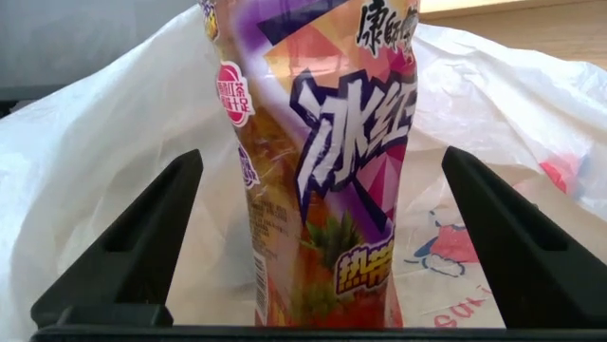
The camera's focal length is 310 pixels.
What's the depth of the bottle @ (322, 171) in this frame in inches?
Roughly 3 inches.

need distance the bag @ (104, 190) to point (468, 168)
Give it in inches.
5 inches

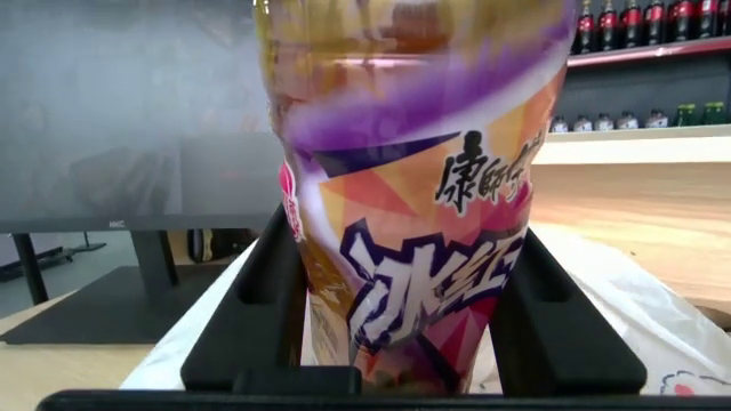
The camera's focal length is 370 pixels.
What's the depth of the white shopping bag @ (640, 308) in this frame in inches?
Roughly 9 inches.

need distance the white shopping bag @ (640, 308) to the dark monitor @ (126, 114)
Give it in inches.
21 inches

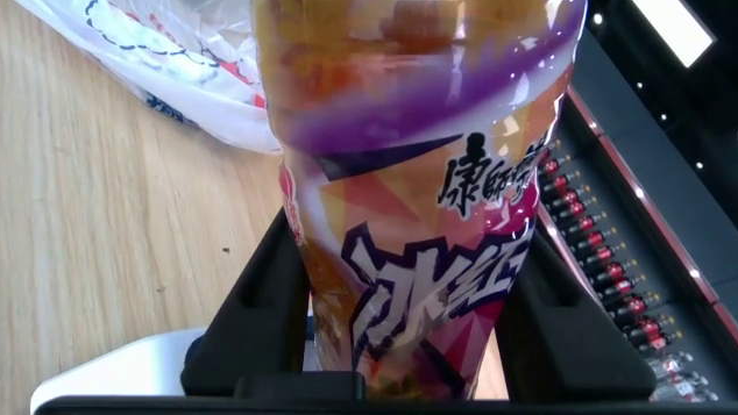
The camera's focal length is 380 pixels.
What's the depth of point (133, 314) in this frame in inches?
Roughly 8 inches.

need distance point (182, 142) to point (91, 301)
Give it in inches.
6 inches

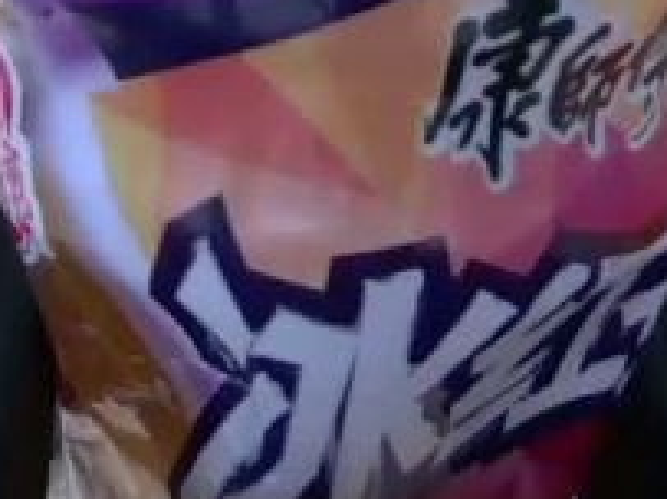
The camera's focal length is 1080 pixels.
What's the depth of the bottle @ (372, 90) in this frame in inches?
Roughly 3 inches.

need distance point (31, 425) to point (267, 379)
Give it in inches.
1 inch

